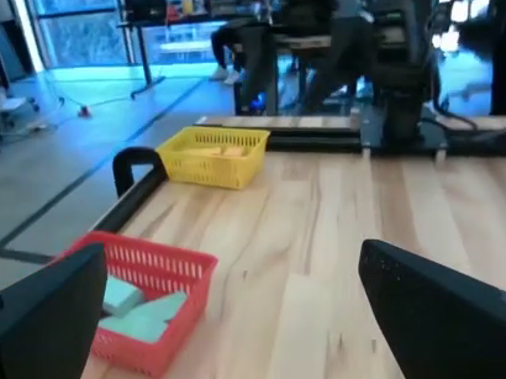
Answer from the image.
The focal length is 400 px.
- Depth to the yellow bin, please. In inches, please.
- 23.8 in
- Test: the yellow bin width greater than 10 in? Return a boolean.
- false
